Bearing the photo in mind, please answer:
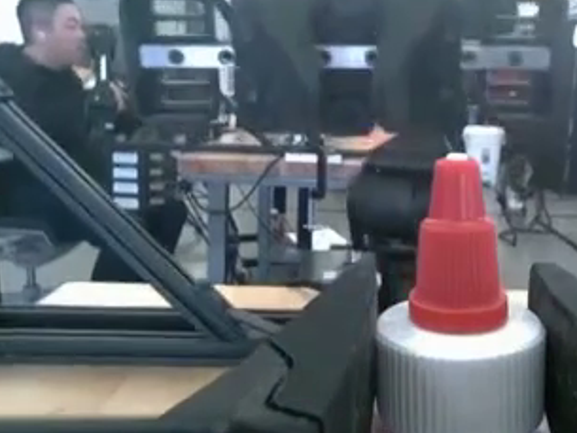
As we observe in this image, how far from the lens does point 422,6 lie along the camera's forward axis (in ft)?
0.738

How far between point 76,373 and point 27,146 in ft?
0.549

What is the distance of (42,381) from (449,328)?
43.8 centimetres

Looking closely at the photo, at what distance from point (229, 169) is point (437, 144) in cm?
130.2

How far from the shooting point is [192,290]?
1.569 feet

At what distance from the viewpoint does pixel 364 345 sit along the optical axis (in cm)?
8.1

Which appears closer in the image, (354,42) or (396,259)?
(354,42)

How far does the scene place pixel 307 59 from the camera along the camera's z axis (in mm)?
236

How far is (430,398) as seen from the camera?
87 mm

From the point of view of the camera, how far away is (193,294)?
47.8 cm

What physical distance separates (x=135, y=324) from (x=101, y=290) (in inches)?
4.89

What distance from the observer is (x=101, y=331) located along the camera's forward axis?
1.675 feet

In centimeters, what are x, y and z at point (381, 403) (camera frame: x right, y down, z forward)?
(1.5, 2.9, 9.4)

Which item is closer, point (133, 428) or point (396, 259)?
point (133, 428)

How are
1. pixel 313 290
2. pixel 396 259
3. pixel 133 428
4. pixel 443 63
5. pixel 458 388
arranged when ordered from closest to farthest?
pixel 133 428 < pixel 458 388 < pixel 443 63 < pixel 396 259 < pixel 313 290

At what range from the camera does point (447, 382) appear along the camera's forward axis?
0.281 feet

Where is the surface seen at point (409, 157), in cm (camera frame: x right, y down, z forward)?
(9.1, -4.4, 44.5)
